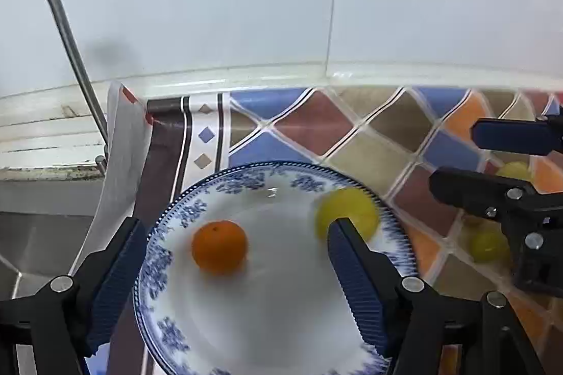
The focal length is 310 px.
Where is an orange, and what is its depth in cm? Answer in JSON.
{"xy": [219, 244], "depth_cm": 21.4}
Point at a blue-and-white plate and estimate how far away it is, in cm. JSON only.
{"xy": [264, 341], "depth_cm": 18.8}
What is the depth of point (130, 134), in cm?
29.0
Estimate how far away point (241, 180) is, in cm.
28.5
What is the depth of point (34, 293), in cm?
23.7
